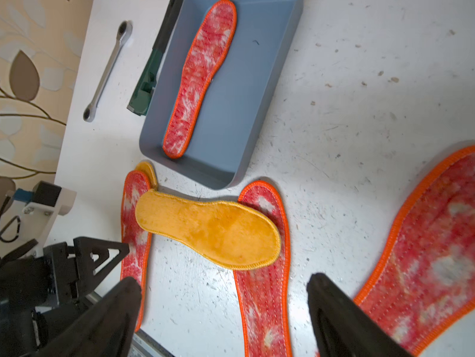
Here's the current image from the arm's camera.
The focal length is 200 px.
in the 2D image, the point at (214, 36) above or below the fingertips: above
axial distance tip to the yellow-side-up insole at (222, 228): 14.2 centimeters
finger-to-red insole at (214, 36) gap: 33.1 centimeters
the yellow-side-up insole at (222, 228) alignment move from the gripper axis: right 0.2 centimeters / down 8.8 centimeters
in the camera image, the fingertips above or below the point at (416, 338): above
